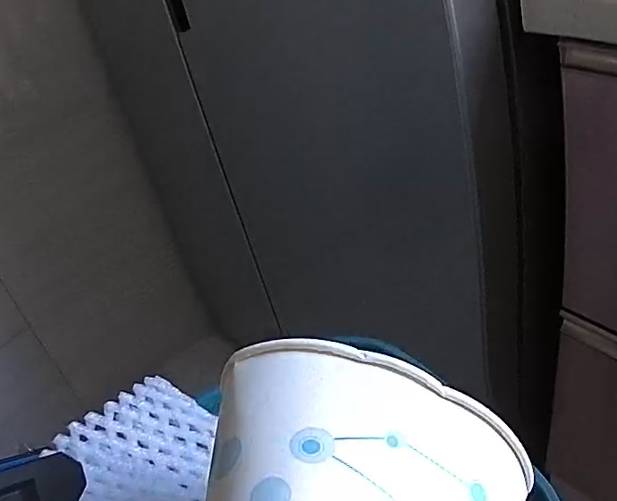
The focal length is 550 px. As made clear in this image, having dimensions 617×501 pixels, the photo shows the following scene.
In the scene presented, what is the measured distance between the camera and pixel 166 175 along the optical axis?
1.171 meters

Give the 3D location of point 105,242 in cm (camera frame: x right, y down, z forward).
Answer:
(-48.6, -4.2, 127.5)

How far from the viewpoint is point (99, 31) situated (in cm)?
106.1

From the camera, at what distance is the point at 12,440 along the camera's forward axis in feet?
3.990

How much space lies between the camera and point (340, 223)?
0.734m

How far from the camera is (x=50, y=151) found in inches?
44.86

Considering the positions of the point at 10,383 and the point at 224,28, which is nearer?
the point at 224,28

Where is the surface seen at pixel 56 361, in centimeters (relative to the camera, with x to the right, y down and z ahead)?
(-63.7, 24.4, 126.2)

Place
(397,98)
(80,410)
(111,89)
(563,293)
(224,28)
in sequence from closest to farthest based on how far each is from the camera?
1. (397,98)
2. (563,293)
3. (224,28)
4. (111,89)
5. (80,410)

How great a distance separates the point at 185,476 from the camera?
0.181 meters

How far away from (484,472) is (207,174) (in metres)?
0.931

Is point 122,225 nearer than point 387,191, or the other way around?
point 387,191

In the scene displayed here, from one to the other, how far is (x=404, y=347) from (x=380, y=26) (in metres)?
0.445

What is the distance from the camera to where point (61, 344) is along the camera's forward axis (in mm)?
1260

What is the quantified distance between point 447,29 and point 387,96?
115 millimetres

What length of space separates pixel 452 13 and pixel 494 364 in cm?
41.6

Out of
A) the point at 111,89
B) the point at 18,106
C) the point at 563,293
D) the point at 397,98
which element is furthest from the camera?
the point at 111,89

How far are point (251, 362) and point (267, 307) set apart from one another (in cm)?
97.4

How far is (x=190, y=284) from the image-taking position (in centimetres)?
144.2

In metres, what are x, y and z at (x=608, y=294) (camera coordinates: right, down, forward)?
(0.328, 0.031, 0.542)

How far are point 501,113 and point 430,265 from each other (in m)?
0.203

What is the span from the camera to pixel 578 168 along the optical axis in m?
0.508

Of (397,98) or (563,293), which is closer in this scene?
(397,98)
